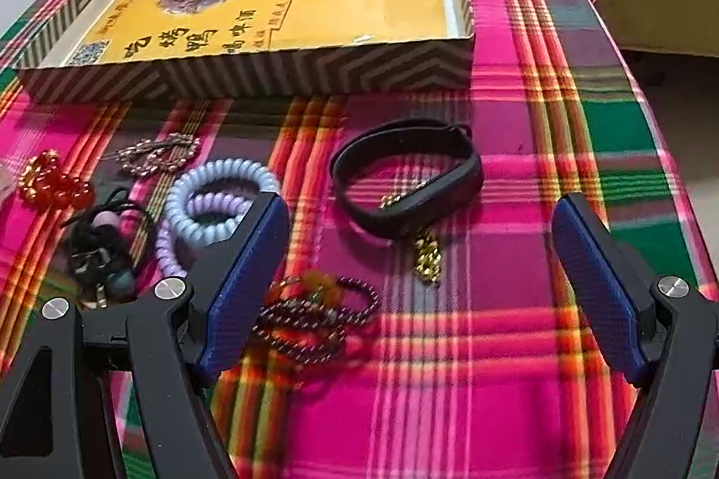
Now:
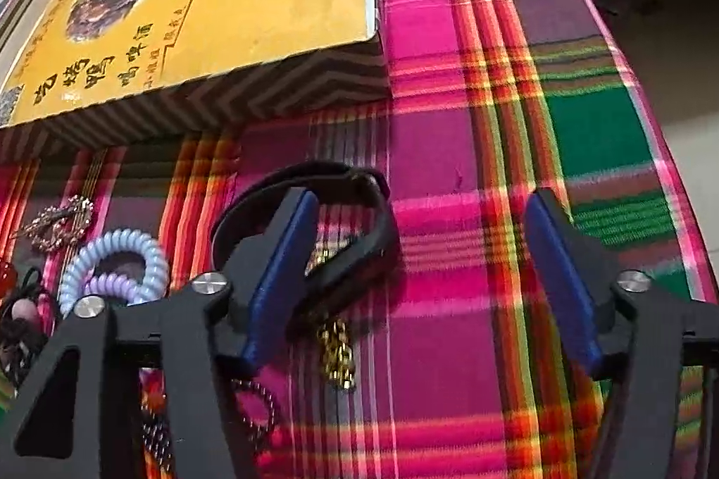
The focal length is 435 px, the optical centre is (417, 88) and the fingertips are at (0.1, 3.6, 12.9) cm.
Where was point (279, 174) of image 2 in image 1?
[386, 126]
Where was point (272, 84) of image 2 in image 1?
[387, 62]
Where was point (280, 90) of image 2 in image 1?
[392, 67]
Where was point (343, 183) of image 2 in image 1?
[442, 133]
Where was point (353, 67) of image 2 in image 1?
[452, 58]
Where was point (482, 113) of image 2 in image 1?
[536, 106]
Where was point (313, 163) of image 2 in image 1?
[417, 119]
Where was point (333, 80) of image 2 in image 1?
[436, 66]
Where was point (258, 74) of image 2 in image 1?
[380, 51]
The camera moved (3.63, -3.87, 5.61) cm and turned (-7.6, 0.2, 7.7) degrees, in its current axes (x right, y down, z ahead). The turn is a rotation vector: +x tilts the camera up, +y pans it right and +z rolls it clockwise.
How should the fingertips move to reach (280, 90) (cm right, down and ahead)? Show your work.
Same point in image 1: (392, 67)
Lens distortion: small
With the camera's turn undone = (392, 67) rotated by (7.6, -0.2, -7.7) degrees = (384, 12)
Shift in x = 384 - 280 = 104 px
Pixels from centre = 384 - 417 = -33 px
Depth = (focal length * move right - pixels from centre * move ahead) / shift = (435 * 3.63 - (-33) * 5.61) / 104 = (1579.05 - (-185.13)) / 104 = 1764.18 / 104 = 17.0 cm
Right of the camera ~ -5.5 cm
Down from the camera ~ 0.1 cm
Offset = (right, down, depth) - fingertips = (-5.5, 0.1, 17.0) - (0.1, 3.6, 12.9) = (-5.6, -3.5, 4.1) cm
Between the fingers? no
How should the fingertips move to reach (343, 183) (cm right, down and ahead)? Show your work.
Same point in image 1: (442, 133)
Lens distortion: small
With the camera's turn undone = (442, 133) rotated by (7.6, -0.2, -7.7) degrees = (442, 72)
Shift in y = 72 - 183 = -111 px
Pixels from centre = 72 - 88 = -16 px
Depth = (focal length * move down - pixels from centre * move ahead) / shift = (435 * (-3.87) - (-16) * 5.61) / (-111) = (-1683.45 - (-89.76)) / (-111) = -1593.69 / (-111) = 14.4 cm
Right of the camera = (x - centre x) * depth / focal length = (343 - 417) * 14.4 / 435 = -2.4 cm
Down from the camera = (y - centre y) * depth / focal length = (183 - 88) * 14.4 / 435 = 3.1 cm
Offset = (right, down, depth) - fingertips = (-2.4, 3.1, 14.4) - (0.1, 3.6, 12.9) = (-2.5, -0.5, 1.5) cm
Between the fingers? maybe
